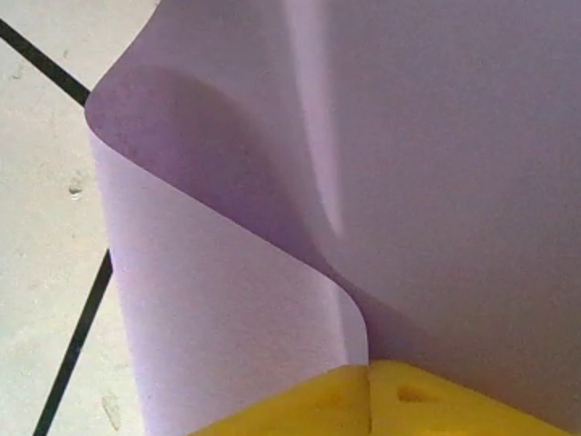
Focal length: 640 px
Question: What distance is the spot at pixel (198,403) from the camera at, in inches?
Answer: Approximately 4.7 inches.

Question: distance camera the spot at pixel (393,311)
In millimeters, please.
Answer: Approximately 95 millimeters.

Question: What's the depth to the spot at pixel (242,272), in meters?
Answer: Approximately 0.111 meters.

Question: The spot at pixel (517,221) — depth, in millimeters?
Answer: Approximately 83 millimeters.

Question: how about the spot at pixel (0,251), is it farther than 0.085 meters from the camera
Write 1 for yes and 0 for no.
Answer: 1

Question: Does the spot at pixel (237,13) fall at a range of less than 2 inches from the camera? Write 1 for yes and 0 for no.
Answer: 0

